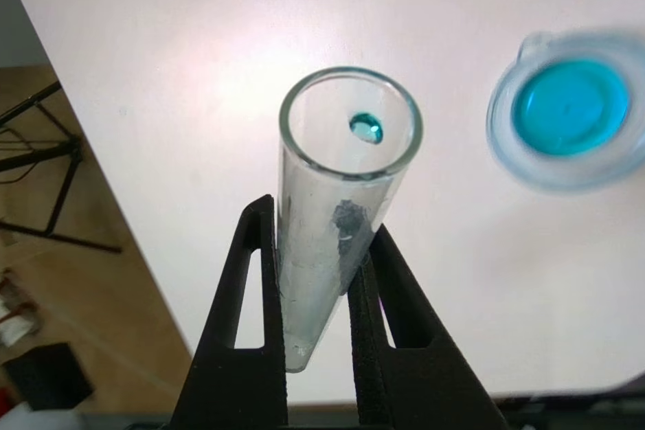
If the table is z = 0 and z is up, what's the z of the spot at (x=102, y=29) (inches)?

Its height is 0.0 in.

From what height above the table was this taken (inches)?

The camera is at 13.7 in.

